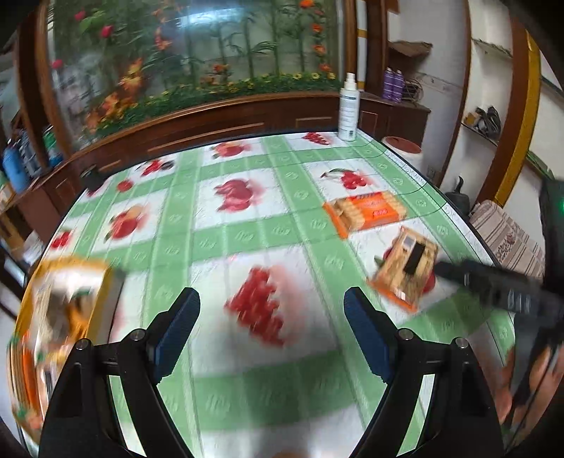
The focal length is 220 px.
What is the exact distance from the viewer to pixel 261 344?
0.599ft

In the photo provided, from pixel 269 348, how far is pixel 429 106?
1708mm

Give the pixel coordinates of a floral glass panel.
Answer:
(197,60)

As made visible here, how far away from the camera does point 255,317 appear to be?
20.2 cm

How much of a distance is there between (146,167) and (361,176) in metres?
0.486

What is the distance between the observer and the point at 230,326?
19.6 cm

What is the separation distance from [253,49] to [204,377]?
1.319 meters

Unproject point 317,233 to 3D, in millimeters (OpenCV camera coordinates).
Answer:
(60, 2, 279)

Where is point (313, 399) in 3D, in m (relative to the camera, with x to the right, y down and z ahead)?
(0.036, 0.144, 0.142)

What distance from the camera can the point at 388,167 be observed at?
39.0cm

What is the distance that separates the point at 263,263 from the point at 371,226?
0.492 ft

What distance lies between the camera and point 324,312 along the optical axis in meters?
0.202

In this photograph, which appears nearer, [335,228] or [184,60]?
[335,228]

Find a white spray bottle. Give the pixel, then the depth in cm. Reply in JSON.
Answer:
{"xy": [349, 109], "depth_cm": 42.4}

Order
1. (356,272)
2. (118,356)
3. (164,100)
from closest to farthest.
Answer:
(118,356) → (356,272) → (164,100)

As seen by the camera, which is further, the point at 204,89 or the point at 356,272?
the point at 204,89

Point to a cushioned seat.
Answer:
(504, 236)

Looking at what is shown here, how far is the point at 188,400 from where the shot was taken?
5.58 inches

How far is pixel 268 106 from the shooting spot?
103.4cm

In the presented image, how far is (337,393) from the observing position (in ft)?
0.471
